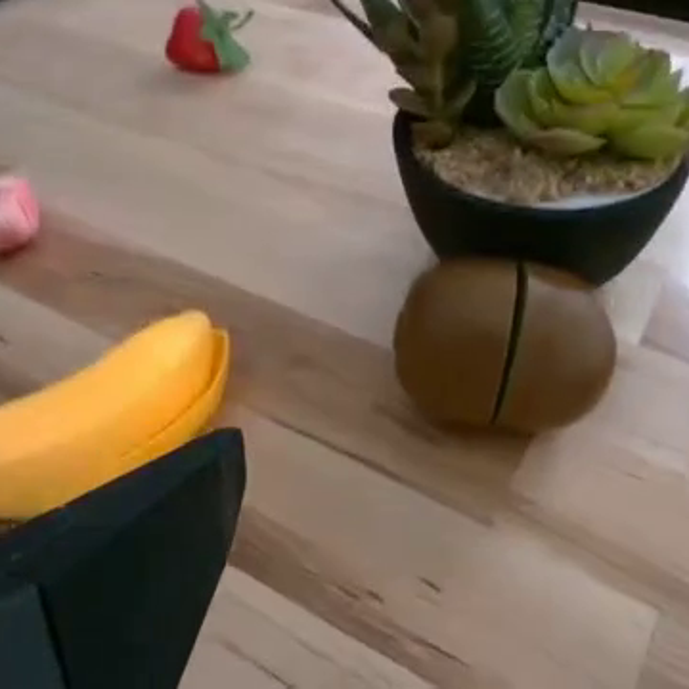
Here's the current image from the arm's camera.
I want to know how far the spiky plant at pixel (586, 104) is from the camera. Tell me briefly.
Depth: 18.3 centimeters.
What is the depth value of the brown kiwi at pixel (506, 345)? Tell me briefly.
Maybe 16.9 centimeters.
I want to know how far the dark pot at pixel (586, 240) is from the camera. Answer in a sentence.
Its depth is about 18.6 centimeters.
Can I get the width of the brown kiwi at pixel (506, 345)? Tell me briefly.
Just about 6.3 centimeters.
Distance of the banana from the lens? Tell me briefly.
16.3 centimeters or so.
